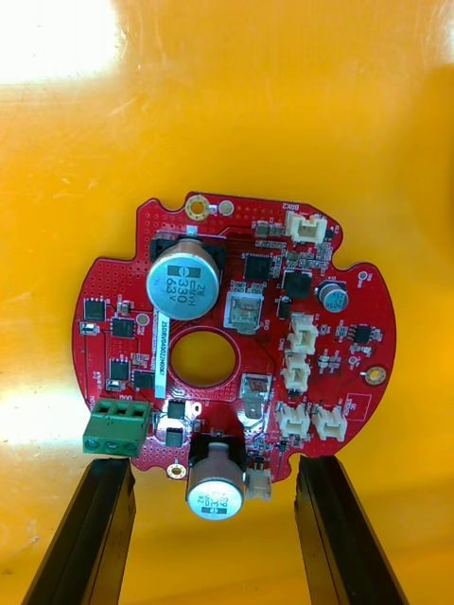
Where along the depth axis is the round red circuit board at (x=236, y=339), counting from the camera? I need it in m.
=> Approximately 0.104 m.
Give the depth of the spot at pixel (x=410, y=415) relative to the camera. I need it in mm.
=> I'd say 136 mm.
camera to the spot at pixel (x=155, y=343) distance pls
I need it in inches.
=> The spot at pixel (x=155, y=343) sits about 4.1 in away.
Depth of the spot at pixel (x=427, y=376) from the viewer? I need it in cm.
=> Around 13.1 cm.
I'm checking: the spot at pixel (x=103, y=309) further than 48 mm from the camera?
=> yes
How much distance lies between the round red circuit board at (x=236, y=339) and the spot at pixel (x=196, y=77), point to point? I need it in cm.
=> It's about 6.7 cm.
